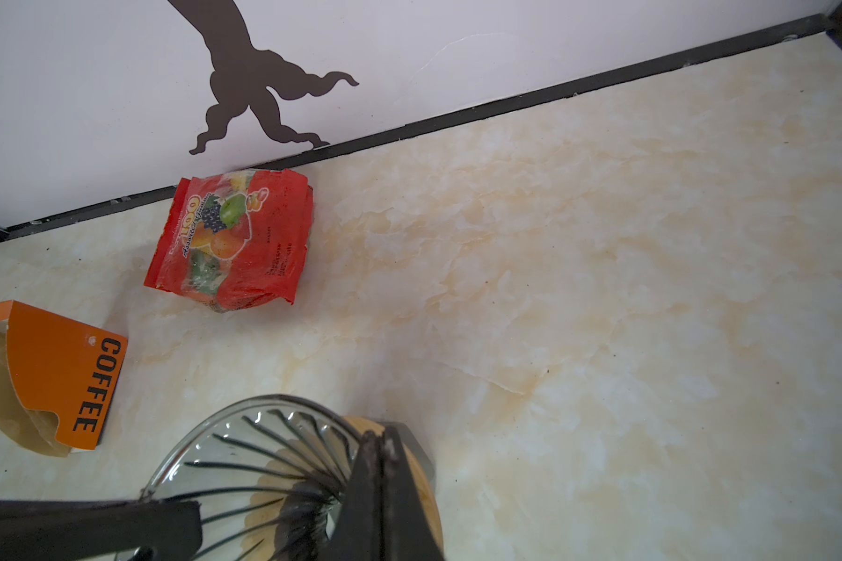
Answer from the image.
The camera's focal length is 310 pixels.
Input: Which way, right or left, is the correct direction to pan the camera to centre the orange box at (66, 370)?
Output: left
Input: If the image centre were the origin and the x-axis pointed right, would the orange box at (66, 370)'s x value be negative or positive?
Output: negative
